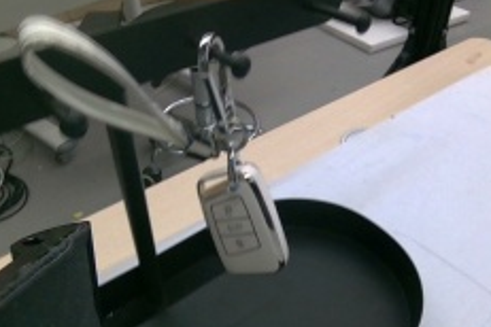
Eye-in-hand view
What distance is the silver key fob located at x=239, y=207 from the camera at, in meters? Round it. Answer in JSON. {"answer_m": 0.24}
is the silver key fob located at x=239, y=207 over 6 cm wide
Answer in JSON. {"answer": false}
